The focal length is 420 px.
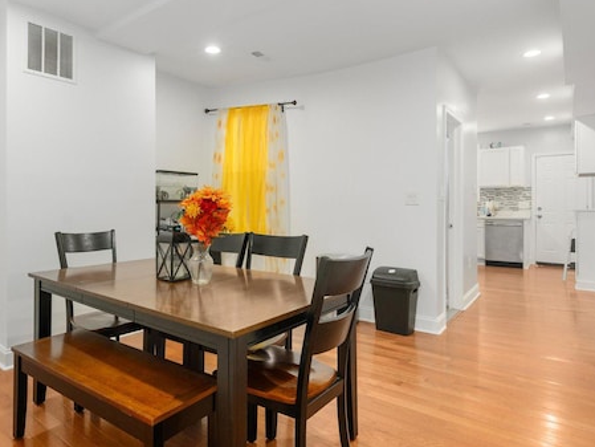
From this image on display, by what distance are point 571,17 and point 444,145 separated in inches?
62.2

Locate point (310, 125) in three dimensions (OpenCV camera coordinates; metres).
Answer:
(0.13, -1.09, 4.57)

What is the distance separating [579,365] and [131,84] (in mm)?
4220

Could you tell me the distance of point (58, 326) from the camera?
3138mm

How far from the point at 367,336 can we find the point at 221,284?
2062 mm

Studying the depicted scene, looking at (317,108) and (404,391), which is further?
(317,108)

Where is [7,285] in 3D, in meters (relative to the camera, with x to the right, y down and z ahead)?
(-2.08, 0.45, 2.80)

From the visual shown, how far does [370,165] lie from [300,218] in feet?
3.23

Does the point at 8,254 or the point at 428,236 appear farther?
the point at 428,236

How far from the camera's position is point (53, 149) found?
9.82 ft

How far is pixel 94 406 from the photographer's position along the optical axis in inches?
61.9

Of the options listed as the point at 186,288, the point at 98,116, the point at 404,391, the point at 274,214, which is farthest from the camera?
the point at 274,214

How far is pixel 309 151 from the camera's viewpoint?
15.1 feet

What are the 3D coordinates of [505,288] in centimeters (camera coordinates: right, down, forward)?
(285, 88, 616)

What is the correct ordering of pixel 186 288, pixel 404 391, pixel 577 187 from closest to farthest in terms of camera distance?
pixel 186 288, pixel 404 391, pixel 577 187

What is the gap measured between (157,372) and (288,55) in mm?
3163

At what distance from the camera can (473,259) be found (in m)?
5.49

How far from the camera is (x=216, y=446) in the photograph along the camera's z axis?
4.91 ft

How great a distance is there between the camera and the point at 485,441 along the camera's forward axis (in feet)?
7.31

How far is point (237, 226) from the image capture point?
4.92m

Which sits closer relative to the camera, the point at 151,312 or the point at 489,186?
the point at 151,312

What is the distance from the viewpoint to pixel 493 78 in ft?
16.1

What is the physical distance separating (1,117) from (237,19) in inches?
73.4
